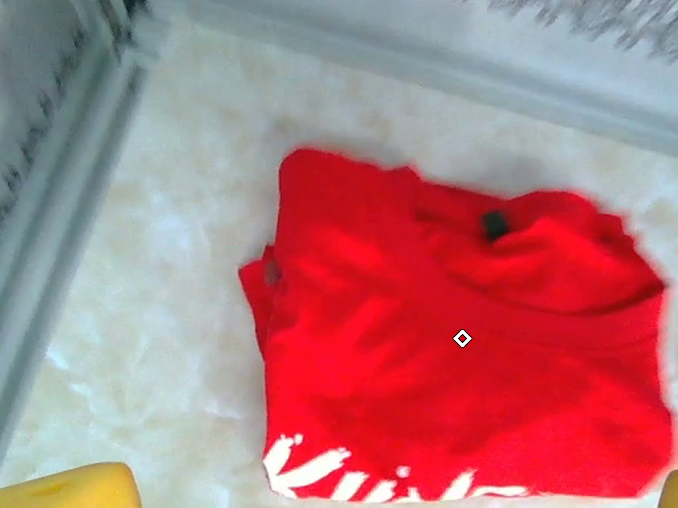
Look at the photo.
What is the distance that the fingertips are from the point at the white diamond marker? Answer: It measures 185 mm.
